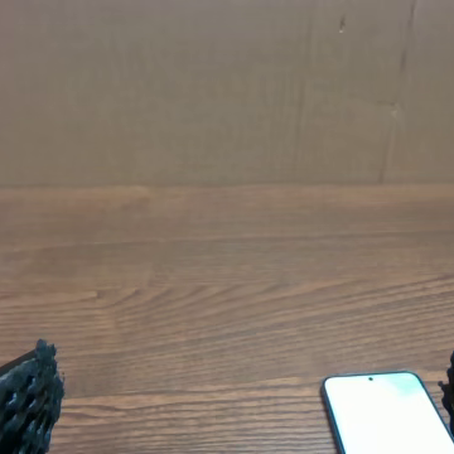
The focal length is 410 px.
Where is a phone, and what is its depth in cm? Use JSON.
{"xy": [386, 421], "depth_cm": 27.1}
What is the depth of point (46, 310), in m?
0.360
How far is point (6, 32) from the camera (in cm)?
49.5
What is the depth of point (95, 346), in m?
0.326
